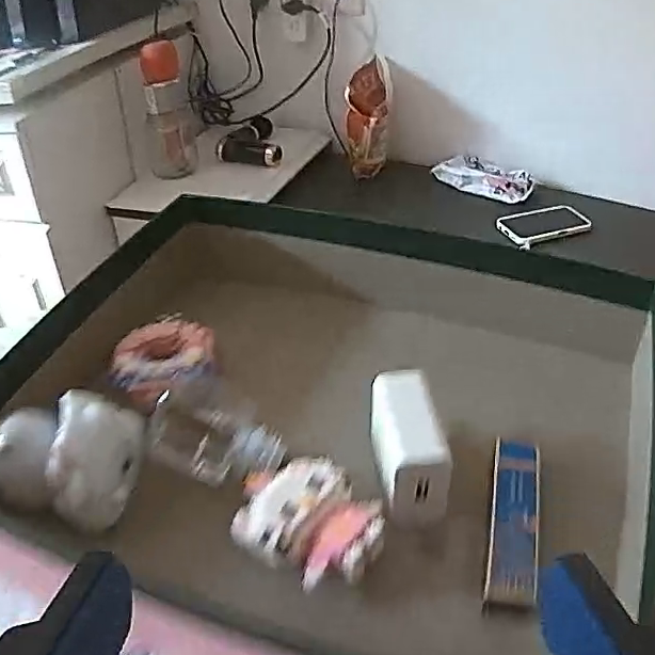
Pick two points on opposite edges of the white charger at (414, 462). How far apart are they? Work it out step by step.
Actual size: about 6.5 cm
Edge pixels: (394, 371), (428, 524)
Apparent size = sqrt((428 - 394)^2 + (524 - 371)^2) = 157 px
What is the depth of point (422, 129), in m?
1.23
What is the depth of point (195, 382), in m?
0.28
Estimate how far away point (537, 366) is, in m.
0.34
